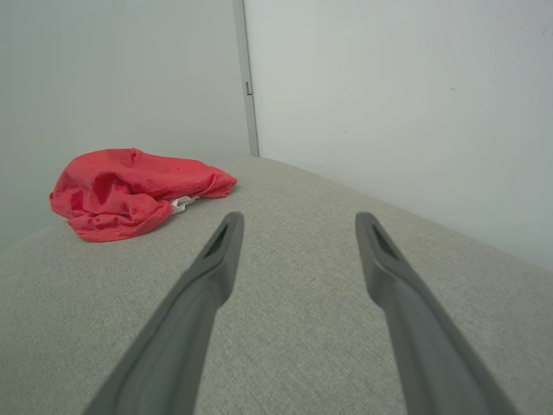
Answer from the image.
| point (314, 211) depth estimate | 41.8 centimeters |
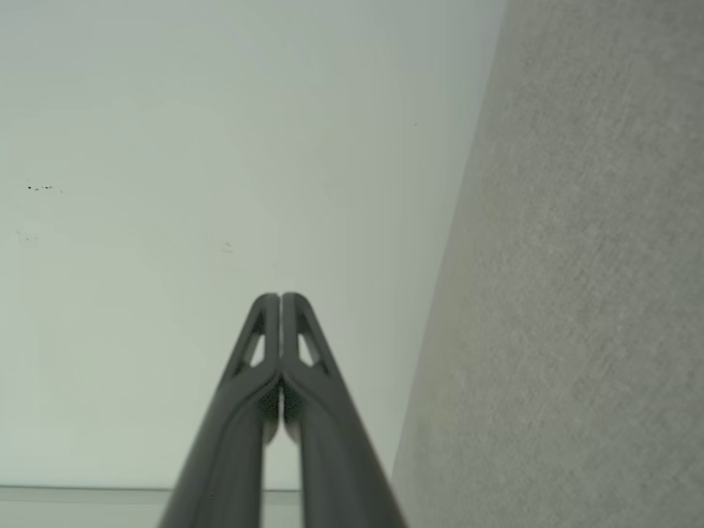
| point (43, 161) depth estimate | 55.1 centimeters |
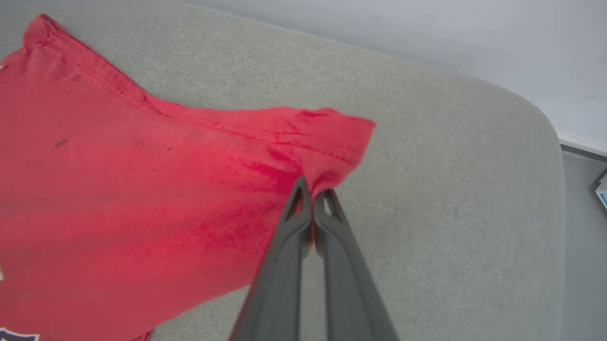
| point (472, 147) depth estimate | 28.3 centimeters |
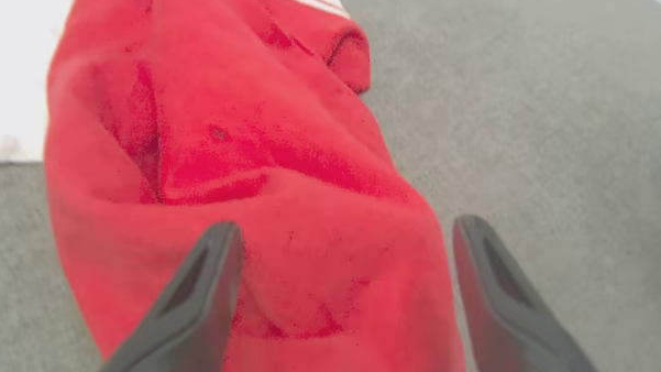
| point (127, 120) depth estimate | 17.1 centimeters |
